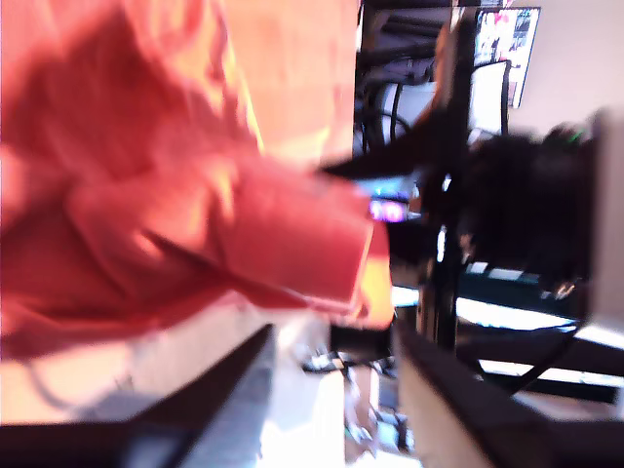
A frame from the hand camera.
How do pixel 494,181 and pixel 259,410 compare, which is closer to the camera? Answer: Pixel 259,410
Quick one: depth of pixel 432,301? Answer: 20.7 cm
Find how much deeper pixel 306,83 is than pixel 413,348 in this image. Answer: 30.2 cm
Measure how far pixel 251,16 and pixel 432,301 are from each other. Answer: 22.3 cm
